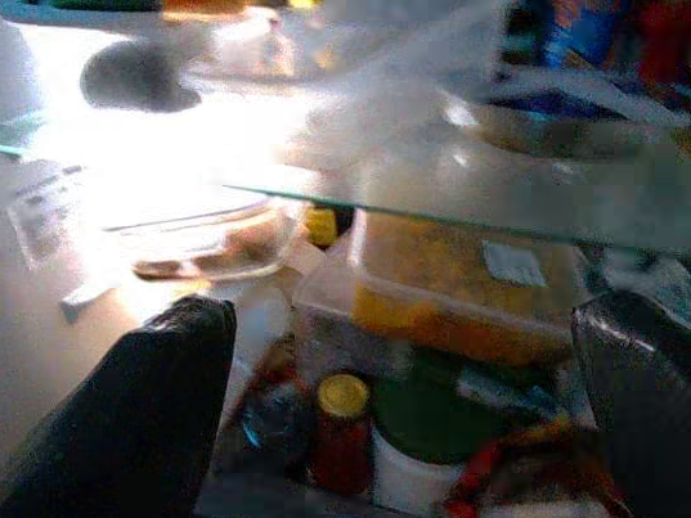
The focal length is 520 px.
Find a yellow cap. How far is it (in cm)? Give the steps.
Position in the image: (342, 393)
Endpoints: (318, 395), (368, 395)
Span in the image = 368 − 318 = 50 px
Actual span ≈ 3.5 cm
Depth = focal length × actual span / span in the image = 520 × 3.5 / 50 = 36.4 cm
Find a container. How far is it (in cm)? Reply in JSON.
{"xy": [416, 483], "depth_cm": 36.3}
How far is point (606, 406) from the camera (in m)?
0.09
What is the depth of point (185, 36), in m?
0.29
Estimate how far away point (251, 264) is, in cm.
35.2
